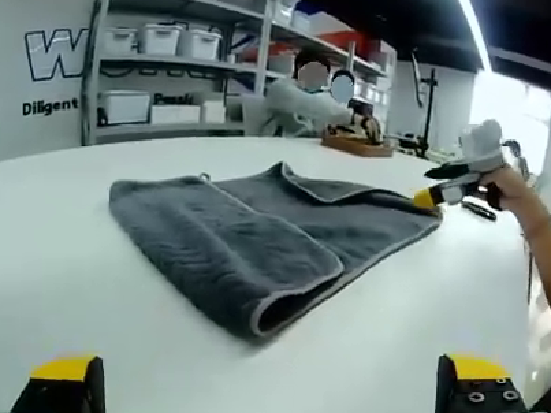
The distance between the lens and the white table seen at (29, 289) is 18.3 centimeters.
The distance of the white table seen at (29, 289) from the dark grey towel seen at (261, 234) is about 25.8 centimeters.
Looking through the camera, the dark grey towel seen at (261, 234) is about 33.1 centimeters away.
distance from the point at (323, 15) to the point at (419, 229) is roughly 461.9 centimeters
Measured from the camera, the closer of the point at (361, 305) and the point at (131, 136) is the point at (361, 305).
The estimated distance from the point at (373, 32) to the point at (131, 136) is 452.9 centimeters.
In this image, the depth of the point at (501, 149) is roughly 32.4 centimeters.
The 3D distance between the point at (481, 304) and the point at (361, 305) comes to 16.4 centimeters.
